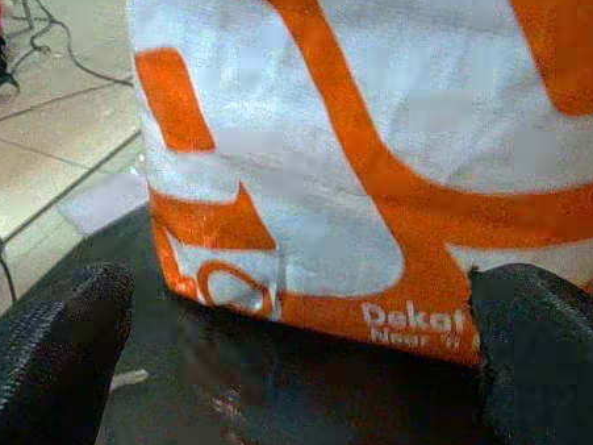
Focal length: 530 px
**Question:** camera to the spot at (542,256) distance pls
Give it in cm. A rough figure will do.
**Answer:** 26

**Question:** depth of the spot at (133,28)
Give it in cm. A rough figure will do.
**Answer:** 30

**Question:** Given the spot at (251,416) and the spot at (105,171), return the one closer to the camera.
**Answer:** spot at (251,416)

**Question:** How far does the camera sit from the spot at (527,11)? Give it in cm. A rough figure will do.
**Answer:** 19

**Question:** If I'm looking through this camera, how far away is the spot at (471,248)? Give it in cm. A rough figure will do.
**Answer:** 26

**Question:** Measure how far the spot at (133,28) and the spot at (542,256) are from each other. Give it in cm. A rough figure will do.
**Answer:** 25

